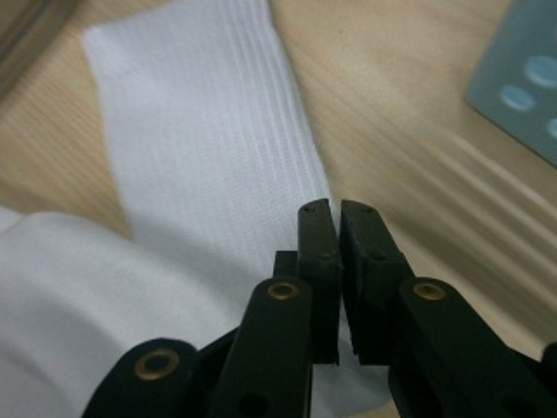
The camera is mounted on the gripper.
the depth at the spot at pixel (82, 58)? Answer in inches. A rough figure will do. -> It's about 6 inches away.
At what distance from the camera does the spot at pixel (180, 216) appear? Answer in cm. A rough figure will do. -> Somewhere near 12 centimeters.
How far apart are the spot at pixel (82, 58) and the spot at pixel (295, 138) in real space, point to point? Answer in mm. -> Estimated: 89 millimeters.
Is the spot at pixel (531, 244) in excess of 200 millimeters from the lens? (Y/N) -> N
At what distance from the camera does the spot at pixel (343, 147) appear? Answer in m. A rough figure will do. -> Looks like 0.13 meters.
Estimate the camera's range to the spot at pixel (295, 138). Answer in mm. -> I'd estimate 128 millimeters.
